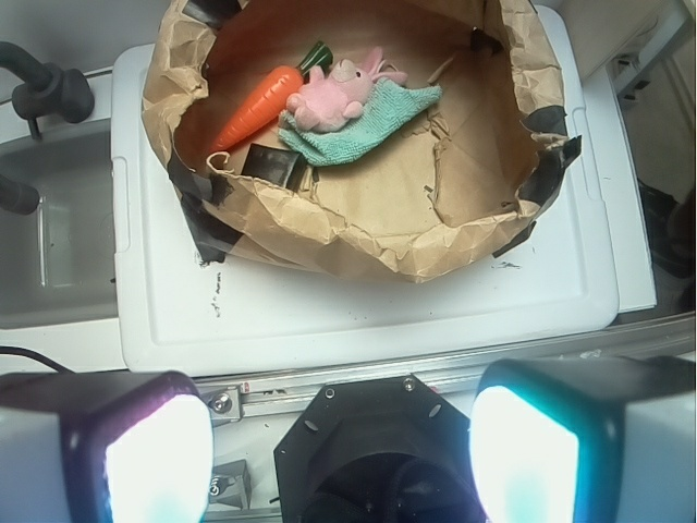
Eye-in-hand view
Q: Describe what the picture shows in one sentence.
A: A gripper with two brightly lit fingers is in front of a crumpled brown paper container on a white plastic lid, holding an orange toy carrot, a pink plush toy and a teal cloth, with a grey sink to the left.
Q: I want to know how far the spot at <235, 401> is from the camera.
A: Roughly 11.1 in
Q: How far back from the lens is the spot at <35, 162>?
A: Roughly 12.6 in
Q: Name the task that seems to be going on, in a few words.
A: Picking or placing items in a paper bag
